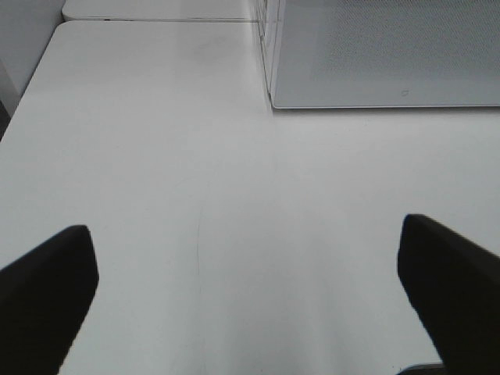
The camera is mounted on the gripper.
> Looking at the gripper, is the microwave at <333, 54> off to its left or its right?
right
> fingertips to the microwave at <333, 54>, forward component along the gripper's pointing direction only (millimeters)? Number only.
379
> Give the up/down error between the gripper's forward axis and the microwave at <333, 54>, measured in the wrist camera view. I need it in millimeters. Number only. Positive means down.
-38
